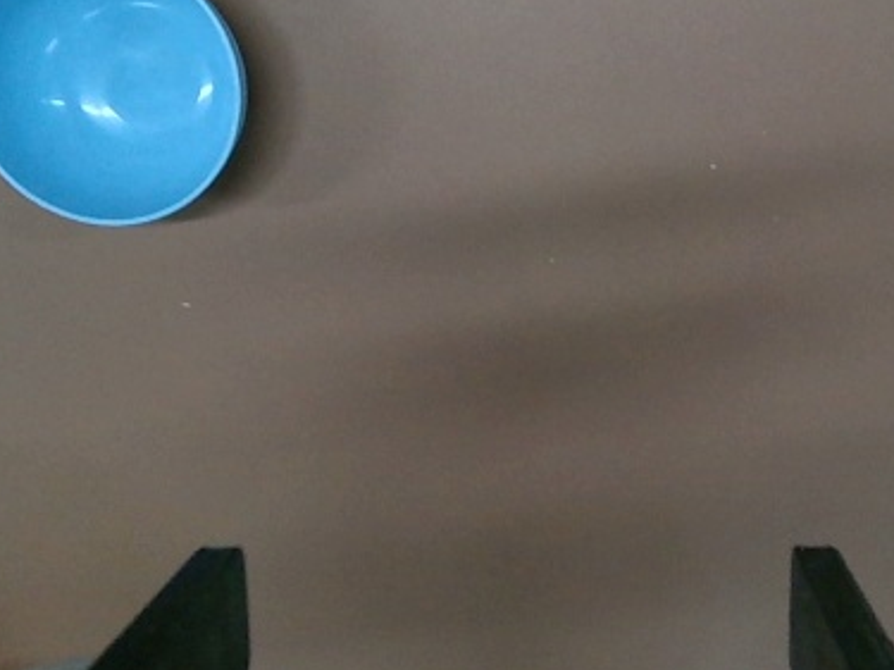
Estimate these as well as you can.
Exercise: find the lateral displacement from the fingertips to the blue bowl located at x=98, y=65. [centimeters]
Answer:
left by 23.8 cm
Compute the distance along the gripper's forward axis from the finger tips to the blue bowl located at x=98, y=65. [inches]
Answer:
around 12.6 in
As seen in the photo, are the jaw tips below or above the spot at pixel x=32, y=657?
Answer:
above
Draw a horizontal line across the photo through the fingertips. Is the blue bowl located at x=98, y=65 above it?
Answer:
yes
